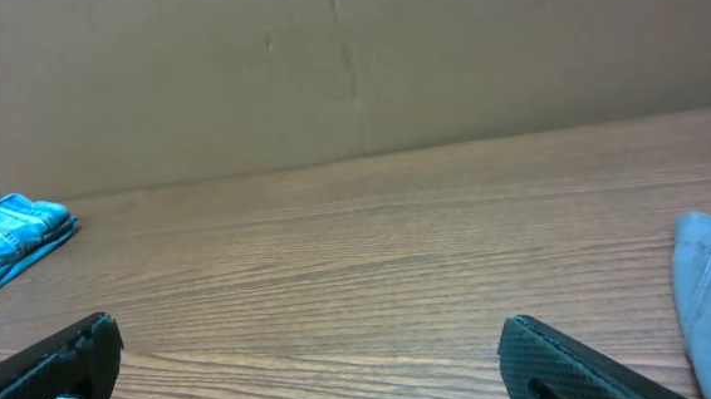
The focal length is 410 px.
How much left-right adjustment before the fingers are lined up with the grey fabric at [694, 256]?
right by 0.281 metres
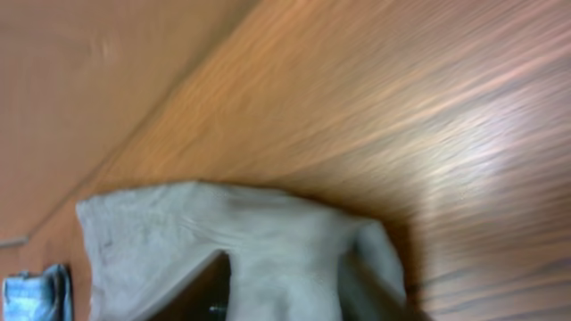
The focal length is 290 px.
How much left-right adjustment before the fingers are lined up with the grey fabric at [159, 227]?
left by 0.154 metres
